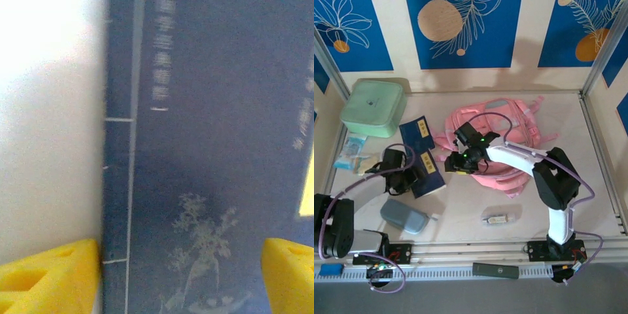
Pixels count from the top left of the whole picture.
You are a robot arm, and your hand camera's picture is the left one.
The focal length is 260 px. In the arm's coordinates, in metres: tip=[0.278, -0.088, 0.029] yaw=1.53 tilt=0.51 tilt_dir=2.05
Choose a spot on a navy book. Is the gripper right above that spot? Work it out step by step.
Navy book: pixel (214, 163)
Spot straight below the gripper: (179, 250)
Error right in the picture ~ 0.012 m
Error up in the picture ~ 0.033 m
Picture right, in the arm's axes = (cos(yaw), sin(yaw)) = (cos(1.53), sin(1.53)) = (0.041, 0.999)
Picture up, in the arm's axes = (-sin(yaw), cos(yaw)) = (-0.999, 0.041)
Move = error right * picture right + error up * picture up = 0.012 * (0.041, 0.999) + 0.033 * (-0.999, 0.041) = (-0.032, 0.013) m
Goal = tip + move = (0.278, -0.088) + (-0.032, 0.013) = (0.246, -0.075) m
Length of the move = sqrt((-0.032)**2 + 0.013**2) = 0.035 m
Lined up (within 0.02 m)? 0.035 >= 0.02, so no
